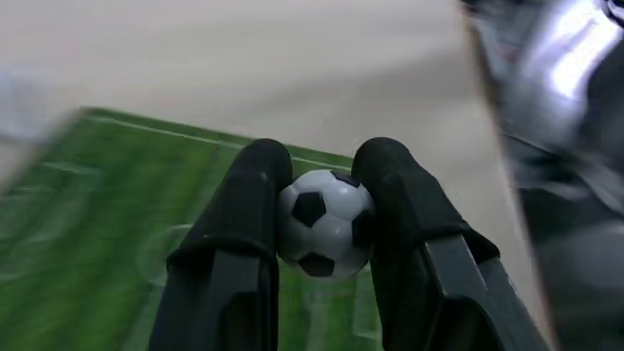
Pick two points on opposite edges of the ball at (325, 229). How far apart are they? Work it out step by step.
Actual size ≈ 2.0 cm
Edges: (324, 277), (328, 171)
Apparent size = √((328 - 324)² + (277 - 171)²) = 106 px
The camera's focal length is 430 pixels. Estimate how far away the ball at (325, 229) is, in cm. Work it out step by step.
Distance from the camera = focal length · actual size / apparent size = 430 · 2.0 / 106 = 8.1 cm
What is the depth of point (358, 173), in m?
0.093
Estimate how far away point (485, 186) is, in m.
0.270
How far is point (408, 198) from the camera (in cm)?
7.1
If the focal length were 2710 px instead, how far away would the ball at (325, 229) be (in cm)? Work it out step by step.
Distance from the camera = focal length · actual size / apparent size = 2710 · 2.0 / 106 = 51.1 cm
